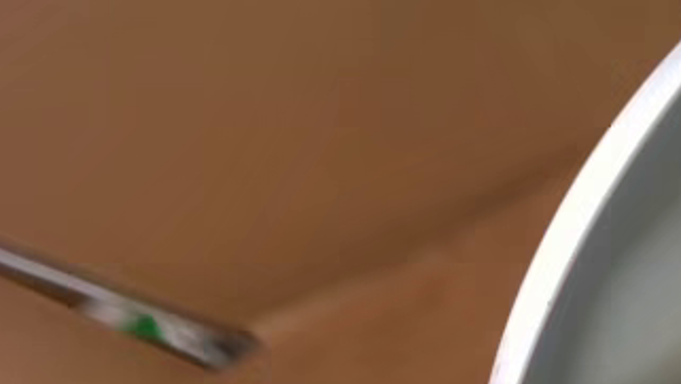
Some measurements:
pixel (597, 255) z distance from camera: 9.1 cm
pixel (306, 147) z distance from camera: 66.1 cm
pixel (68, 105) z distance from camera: 66.3 cm
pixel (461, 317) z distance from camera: 61.7 cm
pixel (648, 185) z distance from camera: 9.1 cm
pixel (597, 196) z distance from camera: 8.8 cm
